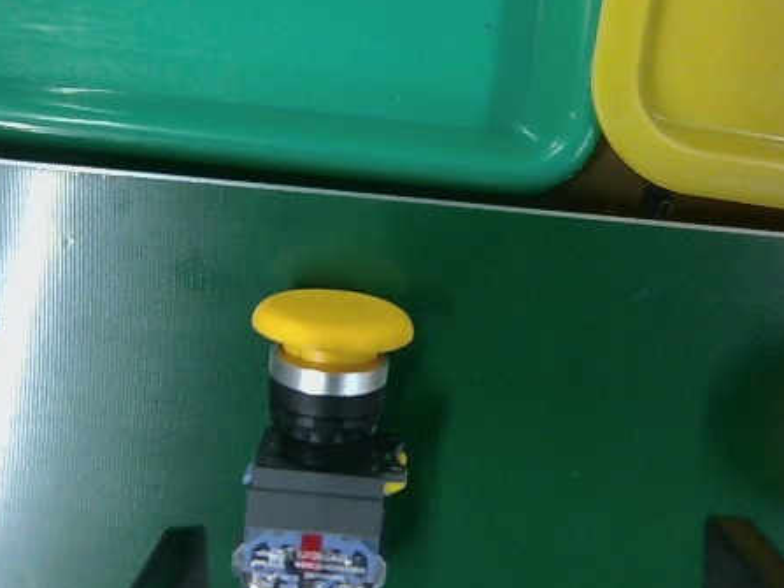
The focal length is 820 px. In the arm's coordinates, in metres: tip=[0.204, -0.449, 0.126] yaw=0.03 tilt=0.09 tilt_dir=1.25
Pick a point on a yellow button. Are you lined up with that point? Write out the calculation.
Yellow button: pixel (334, 329)
Spot straight below the gripper: (427, 453)
Error right in the picture: about -0.023 m
Error up in the picture: about 0.037 m
Picture right, in the arm's axes = (cos(yaw), sin(yaw)) = (cos(0.03), sin(0.03)) = (1.000, 0.030)
Picture up, in the arm's axes = (-sin(yaw), cos(yaw)) = (-0.030, 1.000)
Move = error right * picture right + error up * picture up = -0.023 * (1.000, 0.030) + 0.037 * (-0.030, 1.000) = (-0.024, 0.036) m
New position = tip + move = (0.204, -0.449) + (-0.024, 0.036) = (0.180, -0.413) m
Length of the move = sqrt((-0.024)^2 + 0.036^2) = 0.043 m
Lined up (within 0.02 m)? 0.043 >= 0.02, so no
